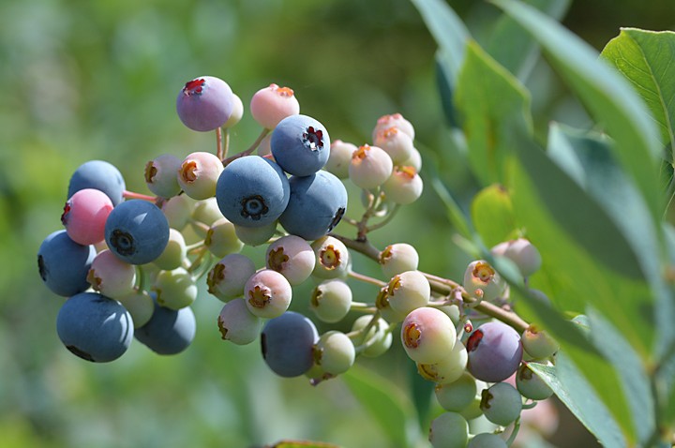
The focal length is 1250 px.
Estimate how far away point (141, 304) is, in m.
0.266
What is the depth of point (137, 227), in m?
0.243
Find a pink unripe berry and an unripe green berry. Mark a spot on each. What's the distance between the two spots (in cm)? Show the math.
Pink unripe berry: pixel (427, 335), depth: about 23.4 cm
Unripe green berry: pixel (334, 352), depth: about 25.6 cm
Difference in the image plane: about 1.9 cm
Depth difference = 25.6 - 23.4 = 2.2 cm
Total distance = sqrt(difference in the image plane^2 + depth difference^2) = sqrt(1.9^2 + 2.2^2) = 2.9 cm
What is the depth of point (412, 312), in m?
0.238
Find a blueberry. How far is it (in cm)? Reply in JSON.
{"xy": [95, 327], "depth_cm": 25.3}
